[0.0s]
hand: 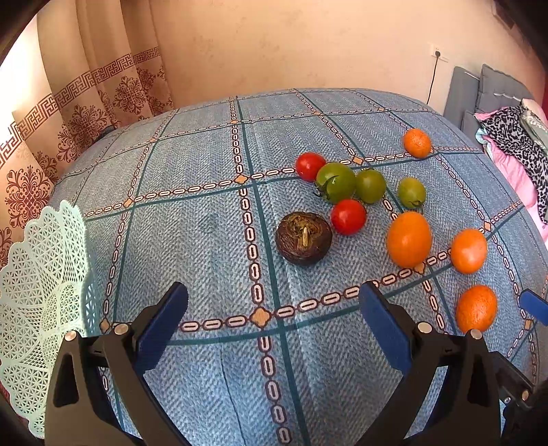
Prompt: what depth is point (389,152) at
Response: The distance between the camera and point (389,152) comes out to 21.7 cm.

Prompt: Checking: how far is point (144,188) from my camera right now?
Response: From the lens, point (144,188) is about 19.6 cm away.

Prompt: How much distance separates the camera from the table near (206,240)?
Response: In this image, the depth of the table near (206,240) is roughly 16.0 cm.

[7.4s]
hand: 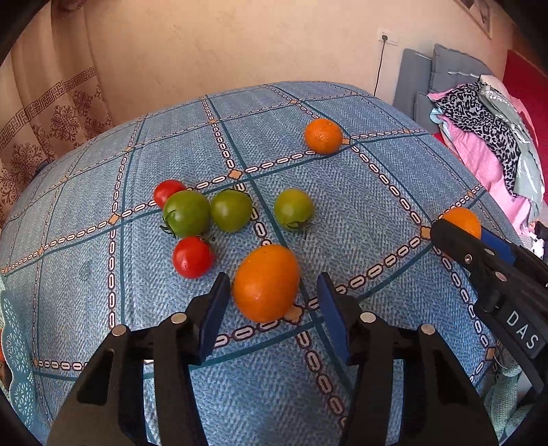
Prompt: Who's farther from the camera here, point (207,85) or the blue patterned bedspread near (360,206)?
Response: Of point (207,85) and the blue patterned bedspread near (360,206), the one farther from the camera is point (207,85).

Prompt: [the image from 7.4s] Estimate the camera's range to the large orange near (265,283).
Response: The large orange near (265,283) appears at a camera distance of 9.9 cm.

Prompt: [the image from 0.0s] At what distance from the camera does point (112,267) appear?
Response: The camera sees point (112,267) at a depth of 14.4 cm.

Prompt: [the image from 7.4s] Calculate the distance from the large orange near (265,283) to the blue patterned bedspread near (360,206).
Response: The real-world distance between the large orange near (265,283) and the blue patterned bedspread near (360,206) is approximately 10.6 cm.

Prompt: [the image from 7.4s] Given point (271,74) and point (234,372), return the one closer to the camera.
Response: Checking point (271,74) against point (234,372), the one with less depth is point (234,372).

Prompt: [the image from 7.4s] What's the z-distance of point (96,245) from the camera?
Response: Point (96,245) is at a depth of 14.2 cm.

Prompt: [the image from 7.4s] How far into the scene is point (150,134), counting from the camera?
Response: The camera sees point (150,134) at a depth of 25.1 cm.

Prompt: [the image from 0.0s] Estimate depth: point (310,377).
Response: Relative to the camera, point (310,377) sits at a depth of 9.8 cm.

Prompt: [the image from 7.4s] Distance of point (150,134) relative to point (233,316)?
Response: Taking depth into account, point (233,316) and point (150,134) are 27.7 cm apart.

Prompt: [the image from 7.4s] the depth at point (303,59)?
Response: The estimated depth of point (303,59) from the camera is 79.9 cm.

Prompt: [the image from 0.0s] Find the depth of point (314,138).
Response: Point (314,138) appears at a camera distance of 23.5 cm.

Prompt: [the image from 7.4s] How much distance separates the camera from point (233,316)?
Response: The z-distance from the camera to point (233,316) is 11.6 cm.

